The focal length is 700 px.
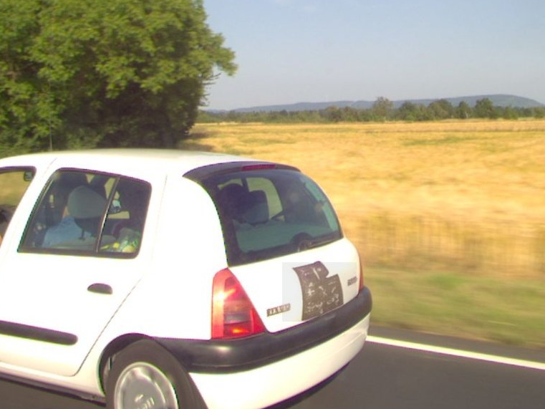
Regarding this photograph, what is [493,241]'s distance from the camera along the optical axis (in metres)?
8.87

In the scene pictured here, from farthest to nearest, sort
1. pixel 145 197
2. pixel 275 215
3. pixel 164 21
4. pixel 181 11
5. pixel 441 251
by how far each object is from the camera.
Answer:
pixel 181 11
pixel 164 21
pixel 441 251
pixel 145 197
pixel 275 215

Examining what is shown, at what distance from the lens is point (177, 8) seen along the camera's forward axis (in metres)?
24.9

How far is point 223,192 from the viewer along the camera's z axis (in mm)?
3191

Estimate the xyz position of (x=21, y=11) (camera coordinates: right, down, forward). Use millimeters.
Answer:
(-9163, -6728, 25014)

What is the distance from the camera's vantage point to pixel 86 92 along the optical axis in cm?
2998

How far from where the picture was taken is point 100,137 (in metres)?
30.6

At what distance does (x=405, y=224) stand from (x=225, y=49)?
21.9 m

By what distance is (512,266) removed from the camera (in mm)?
8888

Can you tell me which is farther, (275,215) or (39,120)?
(39,120)

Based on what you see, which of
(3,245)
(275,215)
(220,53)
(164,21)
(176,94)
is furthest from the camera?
(176,94)

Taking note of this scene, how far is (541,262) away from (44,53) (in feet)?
71.1

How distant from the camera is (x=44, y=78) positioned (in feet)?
102

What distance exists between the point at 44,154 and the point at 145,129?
9.26 m

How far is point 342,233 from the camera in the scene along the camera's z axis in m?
3.08

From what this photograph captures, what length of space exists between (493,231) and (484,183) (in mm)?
10002

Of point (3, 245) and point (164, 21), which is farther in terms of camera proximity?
point (164, 21)

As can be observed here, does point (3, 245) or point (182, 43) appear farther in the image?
point (182, 43)

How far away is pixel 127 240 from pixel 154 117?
105ft

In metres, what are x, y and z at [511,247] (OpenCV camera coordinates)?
(3.00, 0.50, 8.92)

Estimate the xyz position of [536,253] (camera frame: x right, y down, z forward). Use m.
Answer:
(3.29, 0.57, 8.90)

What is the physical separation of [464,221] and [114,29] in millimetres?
18606

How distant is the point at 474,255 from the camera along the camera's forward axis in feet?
29.8
